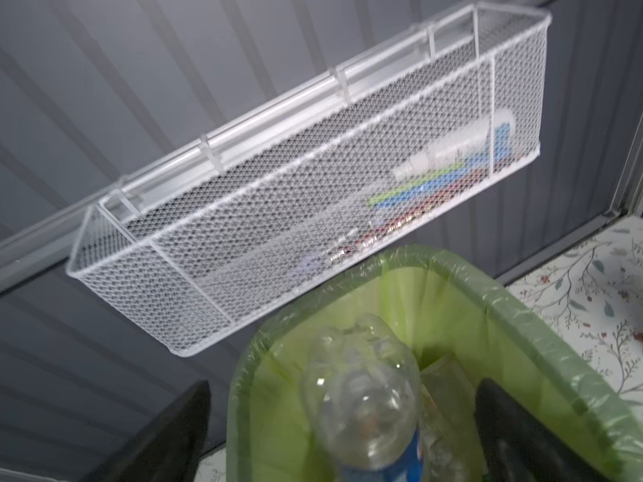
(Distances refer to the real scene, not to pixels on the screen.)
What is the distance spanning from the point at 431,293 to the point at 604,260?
1.500 ft

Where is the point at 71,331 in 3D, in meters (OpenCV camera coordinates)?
(-0.303, 0.103, 0.354)

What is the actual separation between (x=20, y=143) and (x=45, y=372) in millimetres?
281

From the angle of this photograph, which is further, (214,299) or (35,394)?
(35,394)

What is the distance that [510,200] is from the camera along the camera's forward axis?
45.8 centimetres

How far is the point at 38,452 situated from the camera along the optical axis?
44.1 cm

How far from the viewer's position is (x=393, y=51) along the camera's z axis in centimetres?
26.6

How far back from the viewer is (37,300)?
32.3 centimetres

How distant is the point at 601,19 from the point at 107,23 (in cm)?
55.5

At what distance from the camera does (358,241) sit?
24.8 cm

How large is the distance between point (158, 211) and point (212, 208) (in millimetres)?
126

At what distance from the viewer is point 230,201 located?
185mm

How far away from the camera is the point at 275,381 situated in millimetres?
297

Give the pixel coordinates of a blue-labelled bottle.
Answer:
(369, 417)

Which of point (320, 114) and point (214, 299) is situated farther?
point (320, 114)

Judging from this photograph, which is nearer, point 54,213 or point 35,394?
point 54,213

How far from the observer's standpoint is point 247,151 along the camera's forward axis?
0.890ft

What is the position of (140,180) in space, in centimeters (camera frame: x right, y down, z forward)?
(-16.5, -5.2, 26.3)
